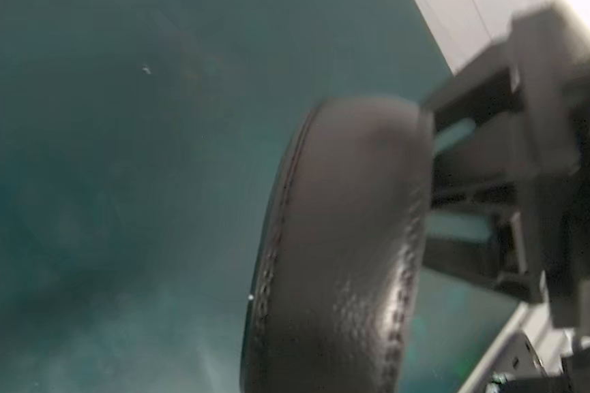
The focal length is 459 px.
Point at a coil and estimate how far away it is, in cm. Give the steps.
Location: (335, 281)
Opposite edges: (255, 263), (414, 294)
Size in the image = √((414 − 255)² + (294 − 263)²) = 162 px
Actual size ≈ 3.9 cm
Depth = focal length × actual size / size in the image = 459 × 3.9 / 162 = 11.0 cm
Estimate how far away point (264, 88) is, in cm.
39.1
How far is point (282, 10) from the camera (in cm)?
43.3
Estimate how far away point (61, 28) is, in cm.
30.3
